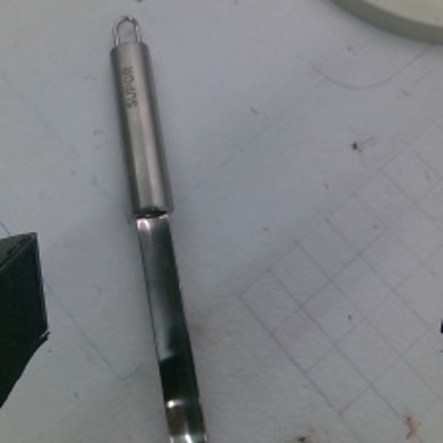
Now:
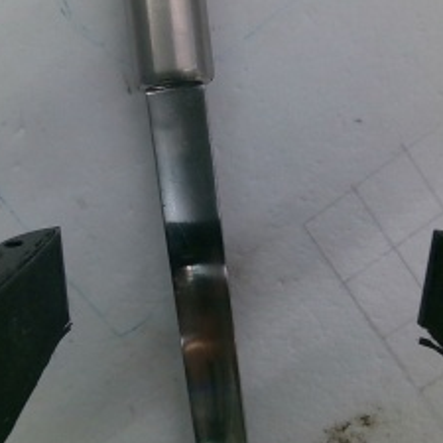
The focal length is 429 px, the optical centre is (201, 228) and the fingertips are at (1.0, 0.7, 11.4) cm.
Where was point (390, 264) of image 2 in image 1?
[301, 318]
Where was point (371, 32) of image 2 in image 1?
[266, 179]
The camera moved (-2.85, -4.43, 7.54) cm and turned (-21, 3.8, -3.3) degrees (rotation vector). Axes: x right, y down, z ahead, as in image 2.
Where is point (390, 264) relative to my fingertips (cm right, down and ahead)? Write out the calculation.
Match in image 1: (301, 318)
Lens distortion: small
With the camera's turn undone = (301, 318) rotated by (21, -3.8, 3.3) degrees = (270, 163)
Disparity in x = 270 - 390 = -120 px
Pixels from centre = 270 - 201 = 69 px
Depth = (focal length · move right - pixels from centre · move ahead) / disparity = (429 · (-2.85) - 69 · 7.54) / (-120) = (-1222.65 - 520.26) / (-120) = -1742.91 / (-120) = 14.5 cm
Right of the camera = (x - centre x) · depth / focal length = (390 - 201) · 14.5 / 429 = 6.4 cm
Down from the camera = (y - centre y) · depth / focal length = (264 - 228) · 14.5 / 429 = 1.2 cm
Offset = (right, down, depth) - fingertips = (6.4, 1.2, 14.5) - (1.0, 0.7, 11.4) = (5.4, 0.5, 3.1) cm
Would the fingertips close on that exact spot? no
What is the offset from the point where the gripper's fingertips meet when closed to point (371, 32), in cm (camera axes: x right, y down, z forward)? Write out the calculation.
Match in image 1: (266, 179)
Lens distortion: small
With the camera's turn undone = (266, 179) rotated by (21, -3.8, 3.3) degrees = (251, 9)
Disparity in x = 251 - 371 = -120 px
Pixels from centre = 251 - 201 = 50 px
Depth = (focal length · move right - pixels from centre · move ahead) / disparity = (429 · (-2.85) - 50 · 7.54) / (-120) = (-1222.65 - 377) / (-120) = -1599.65 / (-120) = 13.3 cm
Right of the camera = (x - centre x) · depth / focal length = (371 - 201) · 13.3 / 429 = 5.3 cm
Down from the camera = (y - centre y) · depth / focal length = (32 - 228) · 13.3 / 429 = -6.1 cm
Offset = (right, down, depth) - fingertips = (5.3, -6.1, 13.3) - (1.0, 0.7, 11.4) = (4.3, -6.8, 1.9) cm
Would the fingertips close on that exact spot? no
